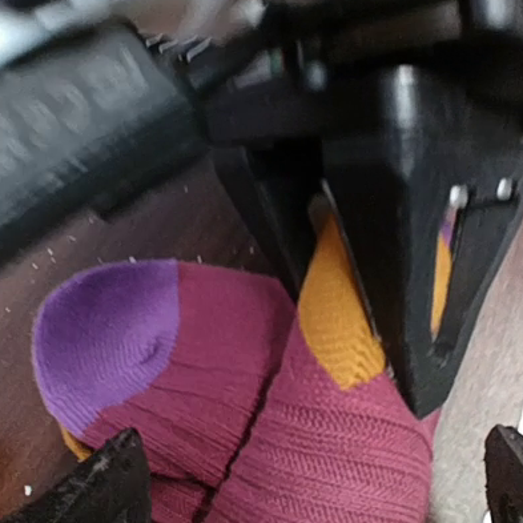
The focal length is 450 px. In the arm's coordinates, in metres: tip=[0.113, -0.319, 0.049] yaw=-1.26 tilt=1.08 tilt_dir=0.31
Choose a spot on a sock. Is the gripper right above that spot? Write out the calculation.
Sock: pixel (334, 459)
Going straight down, the gripper lands at: (316, 456)
Gap right in the picture ≈ 0.004 m
Gap up in the picture ≈ -0.001 m
Picture right, in the arm's axes = (cos(yaw), sin(yaw)) = (cos(-1.26), sin(-1.26)) = (0.306, -0.952)
Picture up, in the arm's axes = (-sin(yaw), cos(yaw)) = (0.952, 0.306)
Move = gap right × picture right + gap up × picture up = 0.004 × (0.306, -0.952) + (-0.001) × (0.952, 0.306) = (0.000, -0.004) m
Goal = tip + move = (0.113, -0.319) + (0.000, -0.004) = (0.113, -0.323) m
Distance to move = √(0.000² + (-0.004)²) = 0.004 m
Lined up (within 0.02 m)? 0.004 < 0.02, so yes
